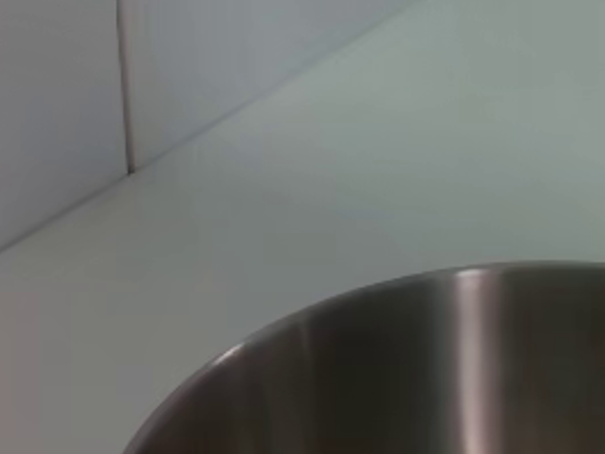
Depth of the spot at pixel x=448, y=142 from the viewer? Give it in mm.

Roughly 661 mm

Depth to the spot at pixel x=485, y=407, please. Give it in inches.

Roughly 15.7 in

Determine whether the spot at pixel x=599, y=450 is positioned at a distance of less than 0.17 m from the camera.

No

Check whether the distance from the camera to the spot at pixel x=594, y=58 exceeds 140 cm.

No

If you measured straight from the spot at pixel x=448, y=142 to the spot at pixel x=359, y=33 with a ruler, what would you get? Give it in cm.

Roughly 14.5 cm

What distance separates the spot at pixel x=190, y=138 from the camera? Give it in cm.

Roughly 66.5 cm

